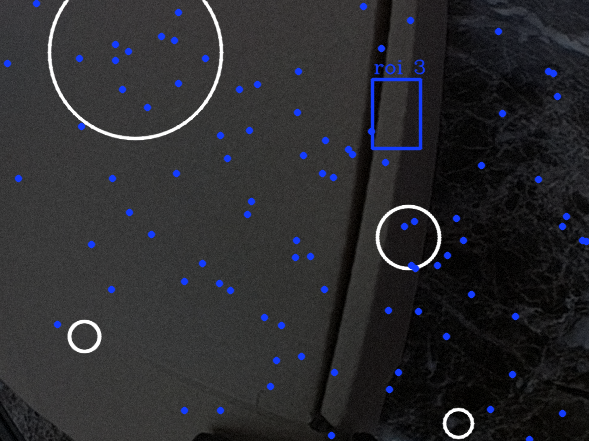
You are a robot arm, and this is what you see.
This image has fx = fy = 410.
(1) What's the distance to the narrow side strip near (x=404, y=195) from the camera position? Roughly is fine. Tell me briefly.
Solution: I'd estimate 79 mm.
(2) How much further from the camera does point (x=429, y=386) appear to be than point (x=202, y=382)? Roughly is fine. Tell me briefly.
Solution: 33 mm more distance.
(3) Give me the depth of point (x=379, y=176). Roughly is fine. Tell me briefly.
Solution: 74 mm.
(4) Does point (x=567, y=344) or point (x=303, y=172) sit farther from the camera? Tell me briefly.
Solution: Point (x=567, y=344) is the more distant one.
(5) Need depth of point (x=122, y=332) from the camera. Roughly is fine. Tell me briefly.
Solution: 101 mm, roughly.
